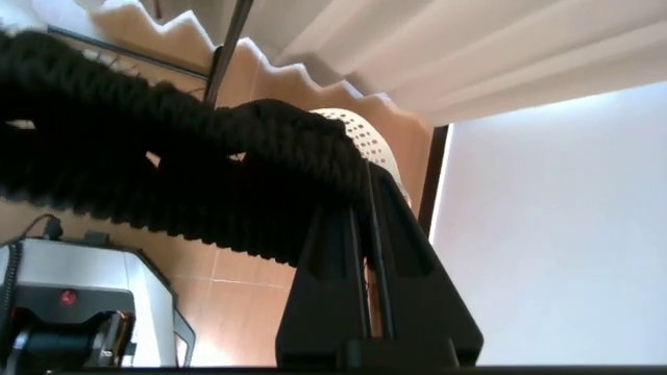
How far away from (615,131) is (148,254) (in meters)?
1.405

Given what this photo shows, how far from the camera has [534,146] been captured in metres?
1.105

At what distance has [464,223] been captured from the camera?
4.173 ft

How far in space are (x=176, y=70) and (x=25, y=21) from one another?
0.454 meters

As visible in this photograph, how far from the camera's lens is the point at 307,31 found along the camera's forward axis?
0.924 m

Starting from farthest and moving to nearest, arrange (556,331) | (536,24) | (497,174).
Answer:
(497,174) > (556,331) > (536,24)

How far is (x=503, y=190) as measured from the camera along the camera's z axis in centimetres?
116.2

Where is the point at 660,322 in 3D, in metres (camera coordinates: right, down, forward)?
(0.746, 0.315, 0.748)

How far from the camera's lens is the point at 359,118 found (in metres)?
1.047

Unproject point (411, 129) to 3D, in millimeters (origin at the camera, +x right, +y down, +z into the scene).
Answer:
(372, -243, 1532)

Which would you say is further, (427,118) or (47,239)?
(427,118)

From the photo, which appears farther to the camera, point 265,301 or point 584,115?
point 265,301

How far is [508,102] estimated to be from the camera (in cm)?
117.2

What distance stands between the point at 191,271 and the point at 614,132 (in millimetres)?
1322

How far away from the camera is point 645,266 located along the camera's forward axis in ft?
2.598

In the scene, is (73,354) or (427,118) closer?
(73,354)

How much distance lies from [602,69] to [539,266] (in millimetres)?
560

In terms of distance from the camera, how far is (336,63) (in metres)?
1.115

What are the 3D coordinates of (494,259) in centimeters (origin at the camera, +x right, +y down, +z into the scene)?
(55.6, 25.8, 112.7)

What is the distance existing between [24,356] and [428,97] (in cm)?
142.0

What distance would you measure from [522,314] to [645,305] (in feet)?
0.972

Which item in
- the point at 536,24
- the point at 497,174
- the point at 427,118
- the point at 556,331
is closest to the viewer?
the point at 536,24

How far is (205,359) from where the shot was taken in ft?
3.711
